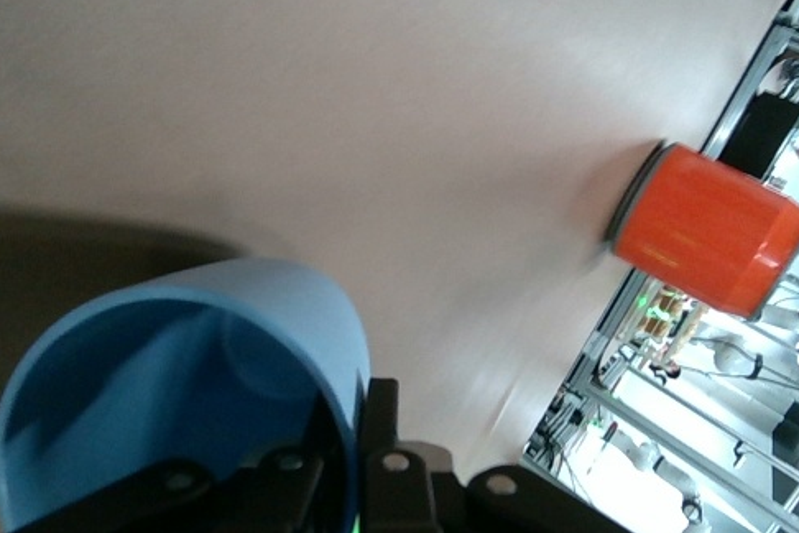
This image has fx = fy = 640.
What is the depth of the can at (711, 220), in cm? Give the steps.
Physical size ~ 17.1 cm
Edges: (678, 288), (736, 172)
Size in pixels = sqrt((736 - 678)**2 + (288 - 172)**2) = 130 px
Depth = focal length * physical size / size in pixels = 640 * 17.1 / 130 = 84.2 cm
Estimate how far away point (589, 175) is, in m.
0.63
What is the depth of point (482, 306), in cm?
53.9
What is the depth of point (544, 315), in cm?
80.5
